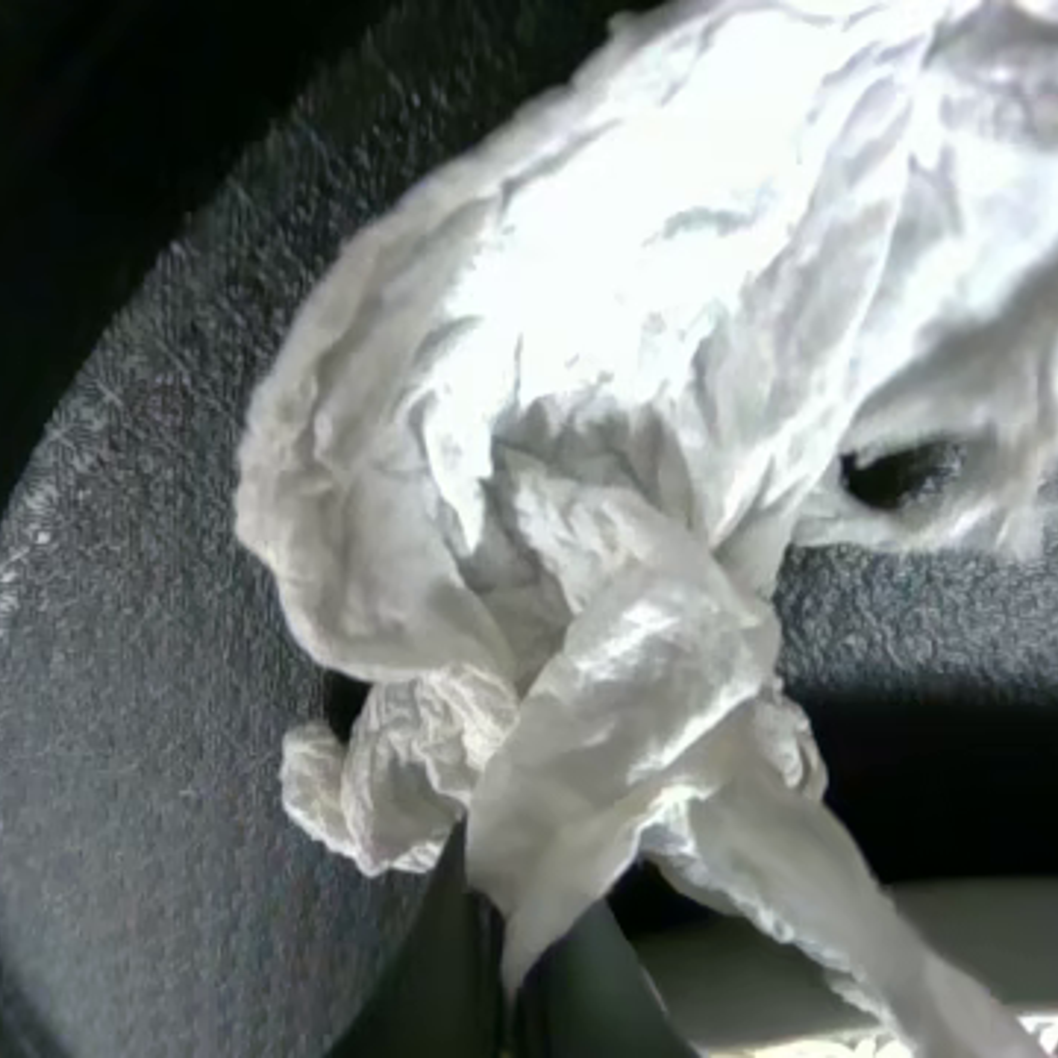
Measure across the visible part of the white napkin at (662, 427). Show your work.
Real size ≈ 6.7 cm
Edge pixels: (292, 326), (1035, 530)
Size in pixels = sqrt((1035 - 292)^2 + (530 - 326)^2) = 770 px
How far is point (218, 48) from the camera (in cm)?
6.4
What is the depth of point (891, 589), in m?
0.089
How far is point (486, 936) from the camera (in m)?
0.069
